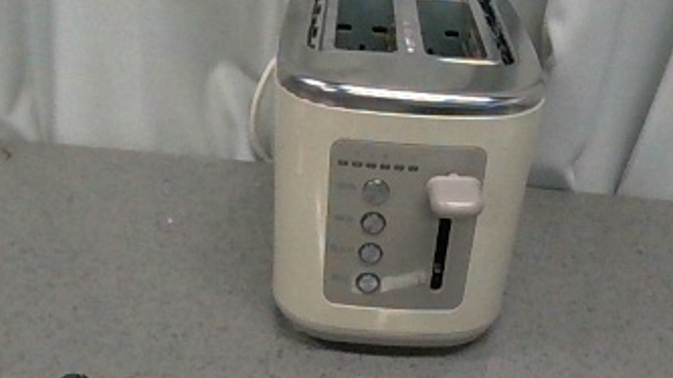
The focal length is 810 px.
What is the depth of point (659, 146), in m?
0.69
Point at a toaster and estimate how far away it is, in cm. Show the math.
Pixel: (409, 67)
Opposite edges: (275, 154), (530, 160)
Span in the image = sqrt((530 - 275)^2 + (160 - 154)^2) = 255 px
Real span ≈ 14.1 cm
Distance from the camera = focal length * real span / span in the image = 810 * 14.1 / 255 = 44.8 cm
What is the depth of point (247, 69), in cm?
71.3
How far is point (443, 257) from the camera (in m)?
0.47
